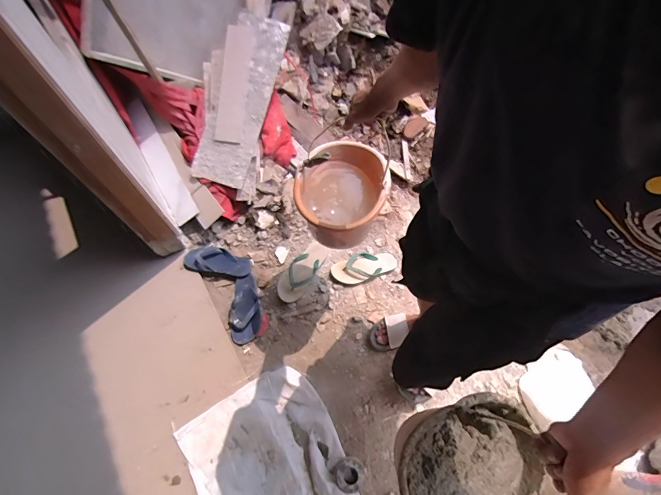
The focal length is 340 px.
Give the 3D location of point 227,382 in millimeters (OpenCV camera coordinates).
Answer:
(-337, 440, 1098)

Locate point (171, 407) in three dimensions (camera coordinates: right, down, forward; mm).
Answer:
(-504, 507, 1064)

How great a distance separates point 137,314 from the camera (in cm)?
123.3

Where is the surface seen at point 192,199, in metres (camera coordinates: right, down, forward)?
(-0.553, -0.190, 1.345)

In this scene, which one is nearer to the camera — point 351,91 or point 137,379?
point 137,379

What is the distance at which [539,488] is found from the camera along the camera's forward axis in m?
0.629

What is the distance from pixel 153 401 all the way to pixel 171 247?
52.3 centimetres

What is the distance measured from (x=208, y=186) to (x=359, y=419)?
1.004 meters

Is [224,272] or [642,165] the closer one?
[642,165]

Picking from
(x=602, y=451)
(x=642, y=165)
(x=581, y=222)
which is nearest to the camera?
(x=642, y=165)

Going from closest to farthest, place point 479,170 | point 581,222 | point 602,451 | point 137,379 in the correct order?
1. point 581,222
2. point 479,170
3. point 602,451
4. point 137,379

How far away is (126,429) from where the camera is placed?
1.026 meters

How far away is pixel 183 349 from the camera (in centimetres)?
116.5

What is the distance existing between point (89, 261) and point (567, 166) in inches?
65.99

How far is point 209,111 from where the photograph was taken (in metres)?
1.326

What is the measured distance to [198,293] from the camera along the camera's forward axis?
125.8cm

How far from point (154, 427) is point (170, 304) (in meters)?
0.399

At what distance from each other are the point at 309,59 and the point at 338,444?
1.570 metres

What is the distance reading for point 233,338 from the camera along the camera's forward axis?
116.7 cm

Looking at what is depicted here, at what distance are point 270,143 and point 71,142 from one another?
73.4cm

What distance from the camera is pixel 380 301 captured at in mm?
1252

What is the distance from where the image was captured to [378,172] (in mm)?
958
